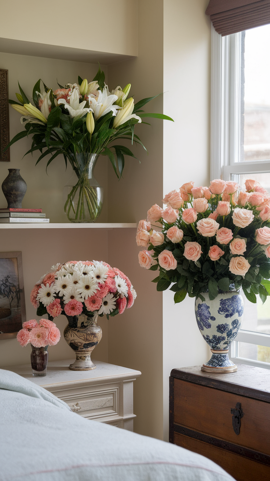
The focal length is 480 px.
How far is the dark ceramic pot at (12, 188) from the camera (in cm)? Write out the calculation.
Endpoints: (13, 168), (14, 208)
True span ≈ 18.1 cm
Span in pixels = √((14 - 13)² + (208 - 168)²) = 40 px
Distance = focal length × true span / span in pixels = 480 × 18.1 / 40 = 217.2 cm
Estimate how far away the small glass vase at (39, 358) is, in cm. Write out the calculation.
Endpoints: (39, 347), (39, 376)
True span ≈ 12.6 cm
Span in pixels = 376 - 347 = 29 px
Distance = focal length × true span / span in pixels = 480 × 12.6 / 29 = 208.6 cm
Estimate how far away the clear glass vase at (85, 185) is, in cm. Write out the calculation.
Endpoints: (84, 152), (84, 222)
True span ≈ 33.4 cm
Span in pixels = 222 - 152 = 70 px
Distance = focal length × true span / span in pixels = 480 × 33.4 / 70 = 229.0 cm
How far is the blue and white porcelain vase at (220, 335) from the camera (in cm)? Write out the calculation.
Endpoints: (221, 292), (221, 373)
True span ≈ 32.3 cm
Span in pixels = 373 - 292 = 81 px
Distance = focal length × true span / span in pixels = 480 × 32.3 / 81 = 191.4 cm
